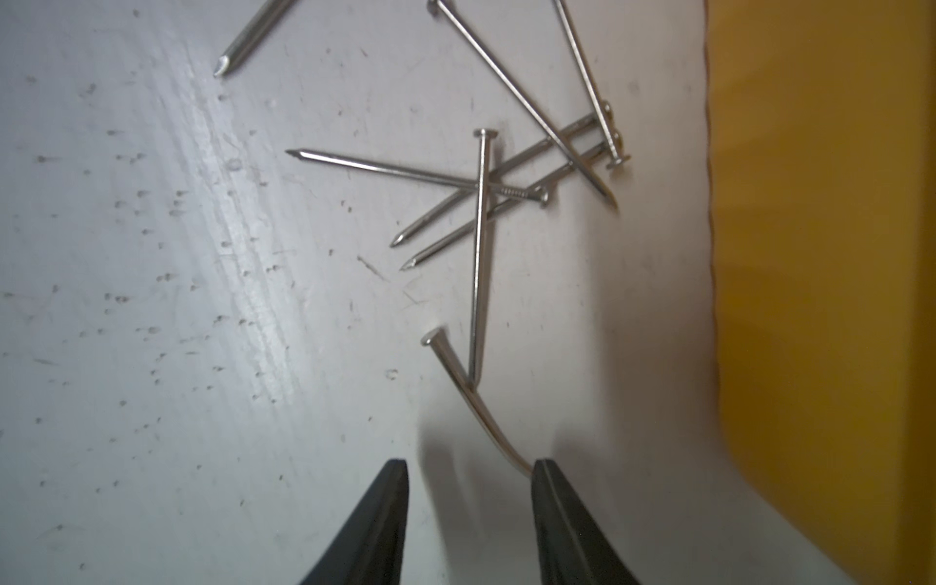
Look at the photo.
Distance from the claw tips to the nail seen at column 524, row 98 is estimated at 10 cm.
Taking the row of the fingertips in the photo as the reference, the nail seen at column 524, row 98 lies above it.
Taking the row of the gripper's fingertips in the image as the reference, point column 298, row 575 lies below it.
